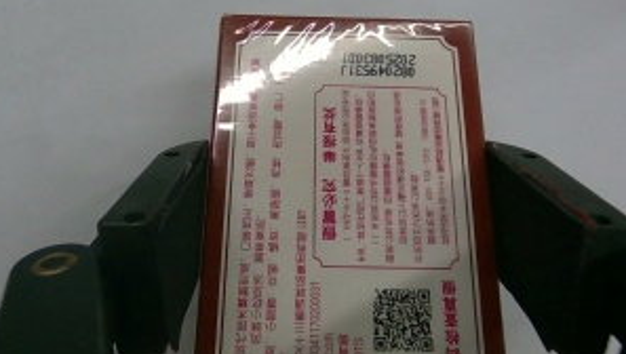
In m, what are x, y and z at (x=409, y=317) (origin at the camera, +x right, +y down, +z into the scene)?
(0.017, 0.025, 0.083)

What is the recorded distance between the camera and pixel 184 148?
8.9cm

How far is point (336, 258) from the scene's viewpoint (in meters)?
0.085

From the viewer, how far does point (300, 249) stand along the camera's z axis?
0.278ft

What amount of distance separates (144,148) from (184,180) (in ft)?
0.182

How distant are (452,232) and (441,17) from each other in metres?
0.088

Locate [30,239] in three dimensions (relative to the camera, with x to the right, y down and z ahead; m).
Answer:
(-0.074, 0.016, 0.119)

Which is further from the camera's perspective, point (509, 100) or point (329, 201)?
point (509, 100)

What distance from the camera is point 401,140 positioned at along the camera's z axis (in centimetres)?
9.1

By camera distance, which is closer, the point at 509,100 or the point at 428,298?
the point at 428,298

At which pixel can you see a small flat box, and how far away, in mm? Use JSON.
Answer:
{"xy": [350, 211], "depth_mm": 87}

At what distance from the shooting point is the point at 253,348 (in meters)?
0.081

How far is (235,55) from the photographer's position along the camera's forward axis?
3.68 inches

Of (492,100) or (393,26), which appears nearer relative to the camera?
(393,26)

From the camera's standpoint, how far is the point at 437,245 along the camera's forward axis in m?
0.086

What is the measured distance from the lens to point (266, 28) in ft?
0.310

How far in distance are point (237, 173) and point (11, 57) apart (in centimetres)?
9.5

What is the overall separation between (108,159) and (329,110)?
7.0 cm
